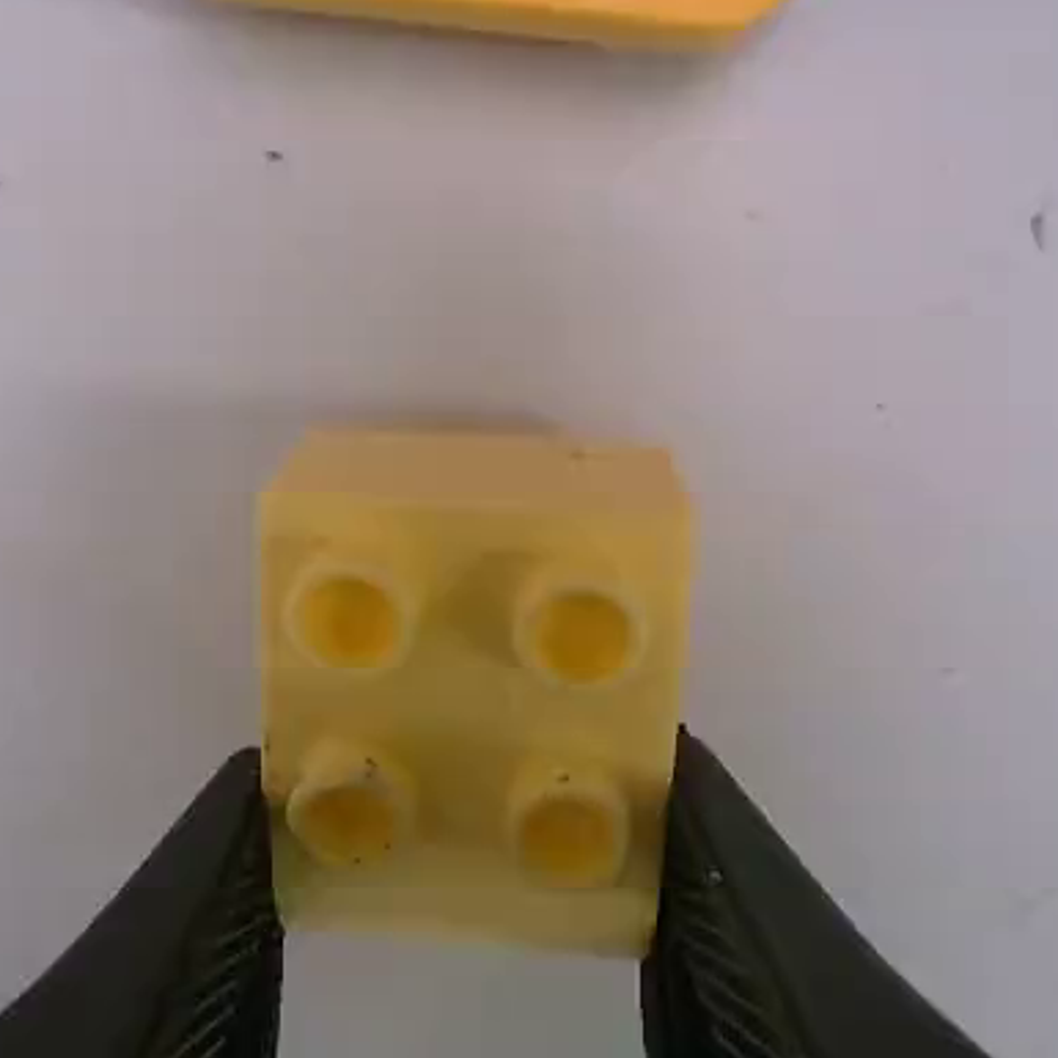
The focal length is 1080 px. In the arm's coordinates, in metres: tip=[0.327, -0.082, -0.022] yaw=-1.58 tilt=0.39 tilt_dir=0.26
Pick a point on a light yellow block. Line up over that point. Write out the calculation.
Light yellow block: at (479, 680)
Where the gripper would land: (466, 803)
Error right in the image ≈ 0.003 m
Error up in the image ≈ 0.015 m
Image right, in the arm's axes = (cos(yaw), sin(yaw)) = (cos(-1.58), sin(-1.58)) = (-0.009, -1.000)
Image up, in the arm's axes = (-sin(yaw), cos(yaw)) = (1.000, -0.009)
Move = error right * image right + error up * image up = 0.003 * (-0.009, -1.000) + 0.015 * (1.000, -0.009) = (0.015, -0.003) m
Target = tip + move = (0.327, -0.082) + (0.015, -0.003) = (0.342, -0.085) m
Distance to move = sqrt(0.015^2 + (-0.003)^2) = 0.015 m
Lined up before the move (within 0.02 m)? 0.015 < 0.02, so yes
